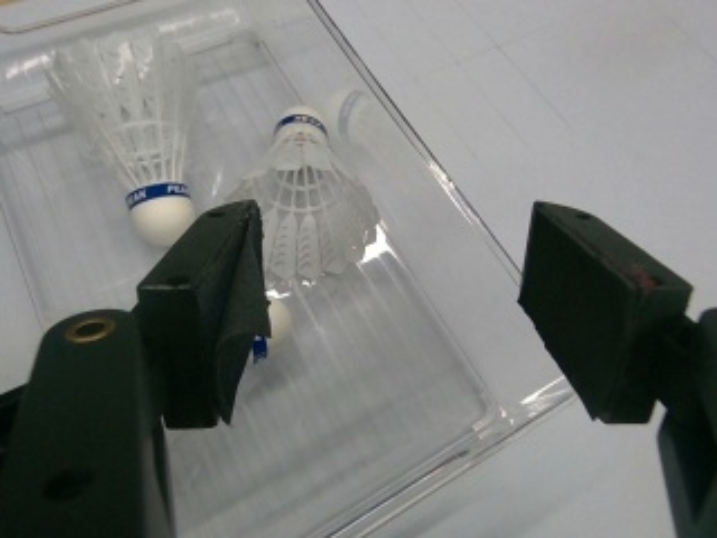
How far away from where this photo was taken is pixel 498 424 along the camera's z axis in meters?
0.302

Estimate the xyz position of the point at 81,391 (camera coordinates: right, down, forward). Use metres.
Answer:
(-0.036, 0.016, 0.063)

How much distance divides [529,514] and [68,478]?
277 millimetres

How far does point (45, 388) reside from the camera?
6.3cm

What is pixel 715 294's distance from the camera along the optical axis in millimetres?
338

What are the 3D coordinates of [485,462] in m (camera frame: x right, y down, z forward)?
(0.073, 0.112, 0.279)

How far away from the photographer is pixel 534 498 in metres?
0.277

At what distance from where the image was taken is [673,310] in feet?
0.257

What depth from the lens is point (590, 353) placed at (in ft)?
0.295

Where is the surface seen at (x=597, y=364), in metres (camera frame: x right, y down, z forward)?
(0.044, 0.018, 0.088)

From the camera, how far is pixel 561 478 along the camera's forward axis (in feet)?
0.970

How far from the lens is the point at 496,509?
262 mm

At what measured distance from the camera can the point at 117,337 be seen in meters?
0.073
